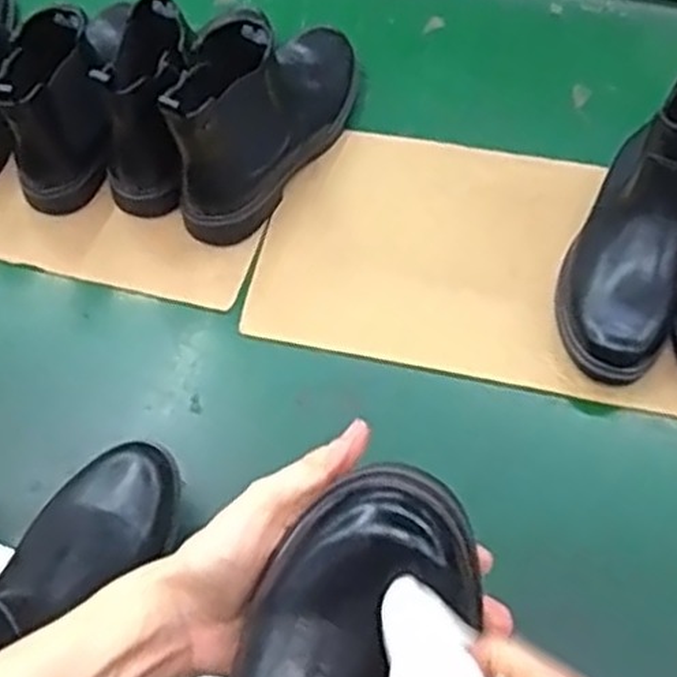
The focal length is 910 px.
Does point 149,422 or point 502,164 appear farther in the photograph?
point 502,164

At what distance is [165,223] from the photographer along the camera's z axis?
851 millimetres

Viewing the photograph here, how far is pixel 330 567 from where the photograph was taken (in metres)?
0.354

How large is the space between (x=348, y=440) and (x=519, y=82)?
2.150ft

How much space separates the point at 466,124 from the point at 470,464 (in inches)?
14.59

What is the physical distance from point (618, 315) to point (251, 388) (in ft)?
1.005

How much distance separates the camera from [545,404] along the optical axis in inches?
30.05

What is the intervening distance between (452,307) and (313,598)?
471 mm

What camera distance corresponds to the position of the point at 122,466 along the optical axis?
65.7cm

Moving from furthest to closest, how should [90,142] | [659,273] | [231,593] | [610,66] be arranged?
[610,66]
[90,142]
[659,273]
[231,593]

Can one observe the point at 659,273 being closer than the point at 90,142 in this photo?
Yes

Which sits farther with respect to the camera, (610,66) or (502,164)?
(610,66)

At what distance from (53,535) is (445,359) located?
0.346 m

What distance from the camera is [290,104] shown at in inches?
32.24

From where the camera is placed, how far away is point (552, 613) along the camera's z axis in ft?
2.317

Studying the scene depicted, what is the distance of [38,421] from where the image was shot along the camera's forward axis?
794mm

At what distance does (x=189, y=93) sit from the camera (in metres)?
0.722

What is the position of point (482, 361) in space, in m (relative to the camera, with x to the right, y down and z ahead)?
(0.120, 0.018, 0.776)

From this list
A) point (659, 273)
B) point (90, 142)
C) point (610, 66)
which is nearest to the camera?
point (659, 273)

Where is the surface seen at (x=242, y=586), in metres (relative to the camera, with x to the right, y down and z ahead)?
(-0.041, 0.104, 0.392)

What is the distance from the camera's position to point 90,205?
0.865 metres

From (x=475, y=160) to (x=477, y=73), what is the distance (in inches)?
5.97

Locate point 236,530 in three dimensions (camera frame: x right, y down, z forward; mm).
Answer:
(-44, 81, 392)
